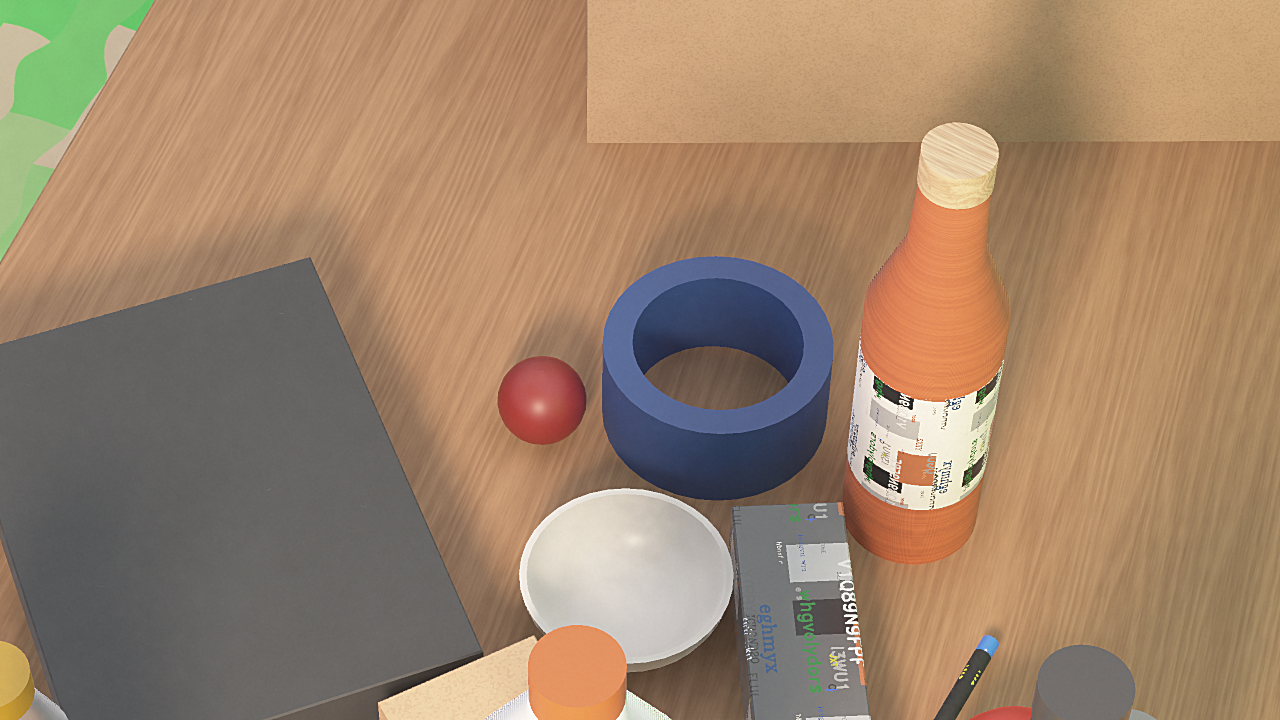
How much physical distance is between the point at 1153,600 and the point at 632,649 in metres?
0.228

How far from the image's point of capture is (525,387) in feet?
4.387

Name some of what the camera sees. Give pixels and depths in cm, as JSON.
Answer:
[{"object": "bottle", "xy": [929, 363], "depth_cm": 121.9}, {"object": "ball", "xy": [542, 400], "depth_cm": 133.5}]

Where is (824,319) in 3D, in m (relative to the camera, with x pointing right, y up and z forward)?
(0.082, 0.018, 1.351)

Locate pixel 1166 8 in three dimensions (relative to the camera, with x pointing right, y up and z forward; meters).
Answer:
(0.247, 0.165, 1.421)

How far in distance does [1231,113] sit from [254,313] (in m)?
0.487

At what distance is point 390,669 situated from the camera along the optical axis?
1232 mm

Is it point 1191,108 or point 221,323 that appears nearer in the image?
point 221,323

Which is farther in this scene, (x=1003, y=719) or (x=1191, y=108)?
(x=1191, y=108)

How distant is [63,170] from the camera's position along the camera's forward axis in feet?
4.811

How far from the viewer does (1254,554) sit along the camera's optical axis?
52.44 inches

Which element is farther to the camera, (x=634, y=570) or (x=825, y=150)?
(x=825, y=150)

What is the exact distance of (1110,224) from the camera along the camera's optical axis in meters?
1.455

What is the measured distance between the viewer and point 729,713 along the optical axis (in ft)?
4.184

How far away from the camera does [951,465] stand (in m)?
1.274

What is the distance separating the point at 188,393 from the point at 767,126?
0.328 meters

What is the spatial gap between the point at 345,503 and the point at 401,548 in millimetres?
34

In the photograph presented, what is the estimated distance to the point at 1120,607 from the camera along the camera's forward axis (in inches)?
51.69
